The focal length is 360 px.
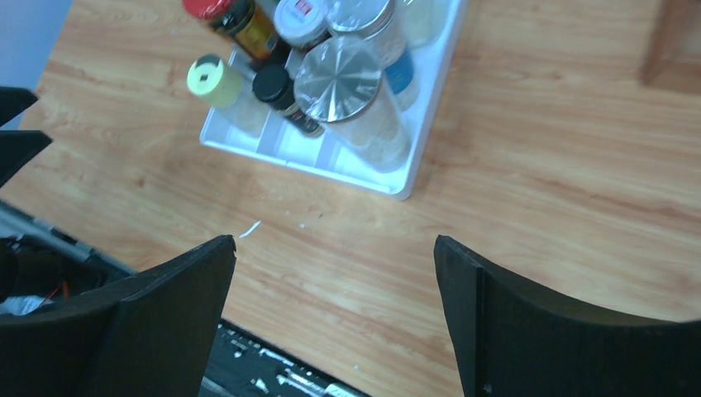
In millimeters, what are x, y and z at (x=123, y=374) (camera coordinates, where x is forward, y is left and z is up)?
(76, 49, -39)

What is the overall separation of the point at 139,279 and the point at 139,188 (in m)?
0.492

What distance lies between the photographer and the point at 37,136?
28.5 centimetres

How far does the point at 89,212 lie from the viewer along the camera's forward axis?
21.33 inches

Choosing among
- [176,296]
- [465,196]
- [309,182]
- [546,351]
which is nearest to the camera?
[546,351]

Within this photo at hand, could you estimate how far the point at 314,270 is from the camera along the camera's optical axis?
1.318 feet

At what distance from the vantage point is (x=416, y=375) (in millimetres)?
346

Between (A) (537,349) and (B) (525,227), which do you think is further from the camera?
(B) (525,227)

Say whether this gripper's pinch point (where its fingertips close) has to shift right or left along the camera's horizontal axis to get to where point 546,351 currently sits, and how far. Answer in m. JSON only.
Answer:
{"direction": "right", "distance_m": 0.044}

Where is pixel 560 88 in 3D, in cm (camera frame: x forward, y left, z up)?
(35.5, -21.4, 10.9)

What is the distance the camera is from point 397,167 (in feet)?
1.267

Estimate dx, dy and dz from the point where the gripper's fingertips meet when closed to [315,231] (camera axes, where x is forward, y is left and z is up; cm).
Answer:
(26.3, 3.1, -2.0)

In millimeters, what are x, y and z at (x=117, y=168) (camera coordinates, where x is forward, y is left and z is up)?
(541, 353, 44)

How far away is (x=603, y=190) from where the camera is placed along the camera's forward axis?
1.064 feet

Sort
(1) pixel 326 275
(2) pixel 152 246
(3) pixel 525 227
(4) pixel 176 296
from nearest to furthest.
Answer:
(4) pixel 176 296, (3) pixel 525 227, (1) pixel 326 275, (2) pixel 152 246

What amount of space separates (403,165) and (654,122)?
232 mm

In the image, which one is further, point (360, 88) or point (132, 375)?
point (360, 88)

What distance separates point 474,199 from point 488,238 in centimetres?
4.1

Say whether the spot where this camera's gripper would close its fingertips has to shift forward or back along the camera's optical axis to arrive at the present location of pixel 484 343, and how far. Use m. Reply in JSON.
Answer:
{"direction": "back", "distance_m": 0.053}

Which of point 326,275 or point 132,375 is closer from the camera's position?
point 132,375

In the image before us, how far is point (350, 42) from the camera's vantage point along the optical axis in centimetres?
26.0

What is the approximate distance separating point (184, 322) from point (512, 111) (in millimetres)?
363

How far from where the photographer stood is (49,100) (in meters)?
0.634

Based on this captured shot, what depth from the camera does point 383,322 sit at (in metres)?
0.366

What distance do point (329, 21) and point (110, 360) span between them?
269mm

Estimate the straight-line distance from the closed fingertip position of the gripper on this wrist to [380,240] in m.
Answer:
0.240

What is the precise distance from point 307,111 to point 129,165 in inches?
15.98
